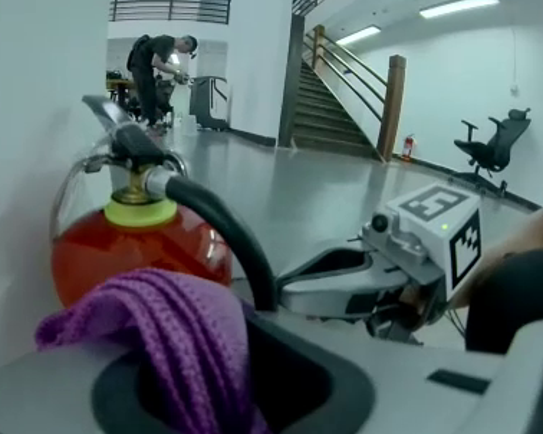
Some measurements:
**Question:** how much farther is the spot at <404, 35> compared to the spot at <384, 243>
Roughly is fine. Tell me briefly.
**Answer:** by 98 inches

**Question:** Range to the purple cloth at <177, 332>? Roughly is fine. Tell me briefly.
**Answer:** 3 inches.

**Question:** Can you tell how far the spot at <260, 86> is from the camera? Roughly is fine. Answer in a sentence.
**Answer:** The spot at <260, 86> sits about 84 inches away.

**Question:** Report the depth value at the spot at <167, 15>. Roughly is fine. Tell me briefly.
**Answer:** Estimated at 122 inches.

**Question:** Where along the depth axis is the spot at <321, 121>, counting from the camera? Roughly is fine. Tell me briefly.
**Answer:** Close to 95 inches.

